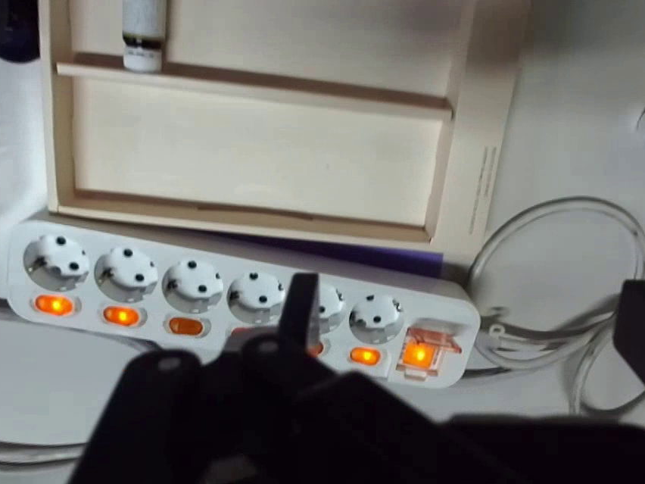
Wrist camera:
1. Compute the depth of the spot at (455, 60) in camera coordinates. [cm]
36.1 cm
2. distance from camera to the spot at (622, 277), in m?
0.431 m
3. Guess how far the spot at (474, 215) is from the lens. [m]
0.377 m
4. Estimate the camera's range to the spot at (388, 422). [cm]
8.6 cm
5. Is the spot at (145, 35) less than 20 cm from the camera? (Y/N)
N
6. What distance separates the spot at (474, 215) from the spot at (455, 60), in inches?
4.1 in
